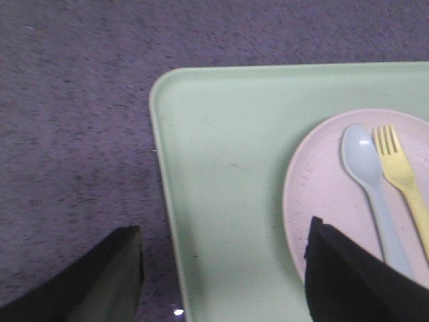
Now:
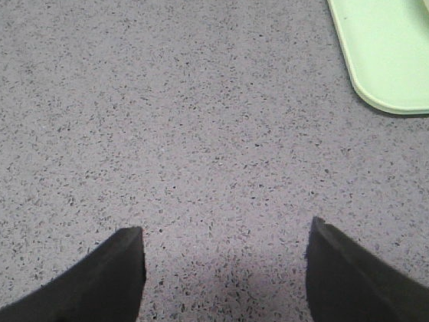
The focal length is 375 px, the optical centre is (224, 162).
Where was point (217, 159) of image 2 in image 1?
out of view
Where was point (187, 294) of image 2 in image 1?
out of view
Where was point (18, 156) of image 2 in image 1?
out of view
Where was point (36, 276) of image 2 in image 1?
out of view
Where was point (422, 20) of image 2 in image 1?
[283, 252]
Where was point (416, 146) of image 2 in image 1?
out of view
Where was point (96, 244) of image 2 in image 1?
out of view
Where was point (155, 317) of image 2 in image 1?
out of view
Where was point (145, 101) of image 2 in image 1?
out of view
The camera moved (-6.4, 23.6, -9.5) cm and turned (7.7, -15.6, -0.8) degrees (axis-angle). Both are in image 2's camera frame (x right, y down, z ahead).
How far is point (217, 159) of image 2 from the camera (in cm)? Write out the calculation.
In image 1: out of view, so can't triangulate
Depth ≈ 27.0 cm
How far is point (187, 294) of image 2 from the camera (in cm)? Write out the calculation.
In image 1: out of view, so can't triangulate
Depth ≈ 22.3 cm
